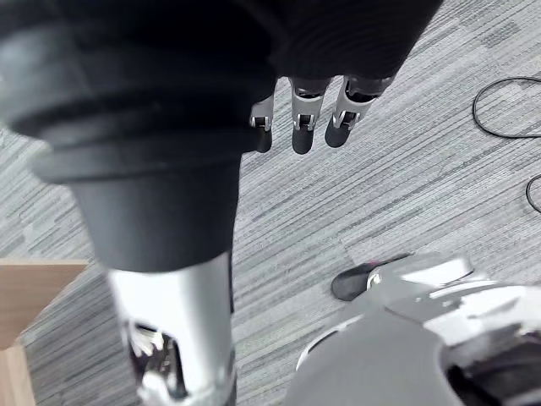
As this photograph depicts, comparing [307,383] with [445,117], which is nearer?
[307,383]

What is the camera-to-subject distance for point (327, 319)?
56.5cm

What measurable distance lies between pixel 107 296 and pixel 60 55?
895 mm

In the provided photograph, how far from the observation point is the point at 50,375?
790mm

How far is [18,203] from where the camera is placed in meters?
0.961

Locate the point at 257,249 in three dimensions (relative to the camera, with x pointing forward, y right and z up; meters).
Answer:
(0.635, -0.015, -0.094)

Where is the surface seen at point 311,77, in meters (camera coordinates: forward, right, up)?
(0.073, 0.014, 0.039)

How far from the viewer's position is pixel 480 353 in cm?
14.4

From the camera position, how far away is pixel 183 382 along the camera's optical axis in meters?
0.066

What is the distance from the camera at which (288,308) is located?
1.945 feet

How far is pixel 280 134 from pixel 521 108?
1.689 feet

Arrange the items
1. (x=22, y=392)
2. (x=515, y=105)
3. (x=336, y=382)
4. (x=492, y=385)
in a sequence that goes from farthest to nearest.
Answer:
(x=22, y=392)
(x=515, y=105)
(x=336, y=382)
(x=492, y=385)

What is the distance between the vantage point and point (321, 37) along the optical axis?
0.054m

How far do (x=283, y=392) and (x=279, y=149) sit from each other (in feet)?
1.888

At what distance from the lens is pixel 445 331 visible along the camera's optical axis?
0.168 meters

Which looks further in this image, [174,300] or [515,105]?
[515,105]

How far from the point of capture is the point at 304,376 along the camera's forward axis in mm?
130

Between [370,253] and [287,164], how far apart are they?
28.7 cm

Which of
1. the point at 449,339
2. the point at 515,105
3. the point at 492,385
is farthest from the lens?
the point at 515,105

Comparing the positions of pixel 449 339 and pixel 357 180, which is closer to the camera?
pixel 449 339

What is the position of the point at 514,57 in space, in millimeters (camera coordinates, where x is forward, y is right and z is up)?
(528, 543, 336)

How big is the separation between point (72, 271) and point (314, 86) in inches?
34.21

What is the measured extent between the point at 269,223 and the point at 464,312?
18.95 inches
